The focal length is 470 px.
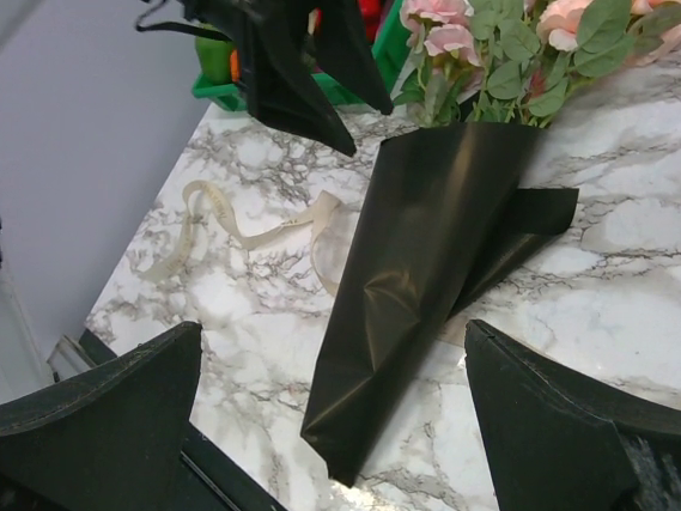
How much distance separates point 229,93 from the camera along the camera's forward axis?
0.709 m

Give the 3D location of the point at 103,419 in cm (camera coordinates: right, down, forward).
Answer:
(-4.6, 3.2, 9.0)

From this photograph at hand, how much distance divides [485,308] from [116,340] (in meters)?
0.549

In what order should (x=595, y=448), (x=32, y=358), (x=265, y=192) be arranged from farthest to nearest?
1. (x=265, y=192)
2. (x=32, y=358)
3. (x=595, y=448)

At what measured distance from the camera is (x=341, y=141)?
34.9 cm

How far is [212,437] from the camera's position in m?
0.504

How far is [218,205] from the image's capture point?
0.688m

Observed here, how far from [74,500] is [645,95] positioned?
0.471 m

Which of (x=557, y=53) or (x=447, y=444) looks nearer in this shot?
(x=447, y=444)

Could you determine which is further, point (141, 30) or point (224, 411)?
point (141, 30)

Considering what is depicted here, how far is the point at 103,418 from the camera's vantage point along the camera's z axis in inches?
3.53

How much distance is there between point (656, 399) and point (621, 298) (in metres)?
0.073

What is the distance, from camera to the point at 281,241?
575 millimetres

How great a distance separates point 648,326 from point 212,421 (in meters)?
0.427

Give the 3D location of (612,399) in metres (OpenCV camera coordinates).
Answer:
(0.048, 0.025, 0.081)

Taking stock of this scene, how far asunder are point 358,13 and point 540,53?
181 millimetres

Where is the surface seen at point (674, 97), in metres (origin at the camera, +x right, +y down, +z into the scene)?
(0.273, -0.129, 0.377)

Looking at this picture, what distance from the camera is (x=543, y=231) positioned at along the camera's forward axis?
1.225 feet

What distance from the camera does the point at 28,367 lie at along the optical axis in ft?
1.438

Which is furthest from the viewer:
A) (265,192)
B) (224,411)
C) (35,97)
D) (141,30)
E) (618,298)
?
(141,30)

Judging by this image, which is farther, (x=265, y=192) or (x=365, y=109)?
(x=265, y=192)

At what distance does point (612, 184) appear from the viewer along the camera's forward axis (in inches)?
14.79

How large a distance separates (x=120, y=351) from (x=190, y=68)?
0.496 meters
